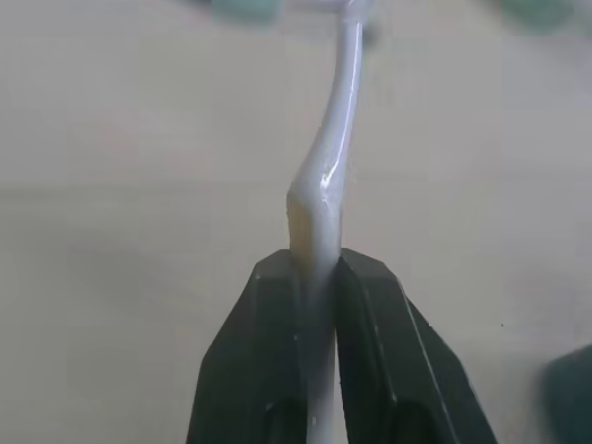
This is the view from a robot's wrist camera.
Which one is more distant from the lens: the spot at [211, 374] or the spot at [345, 119]?
[a] the spot at [345, 119] [b] the spot at [211, 374]
a
what's the real distance the spot at [238, 327] to the spot at [345, 119]
[a] 54 mm [b] 31 mm
a
Is the spot at [256, 293] less than 30 mm out from the lens?
[a] No [b] Yes
a
Which is further off, the spot at [302, 285] or the spot at [402, 356]?
[a] the spot at [402, 356] [b] the spot at [302, 285]
b
What's the range from the camera to the spot at [417, 353]?
[a] 63 mm [b] 19 mm [c] 34 mm [d] 114 mm
a
What's the distance from my viewpoint to the spot at [238, 327]?
[a] 31 mm [b] 7 mm [c] 15 mm [d] 66 mm
d
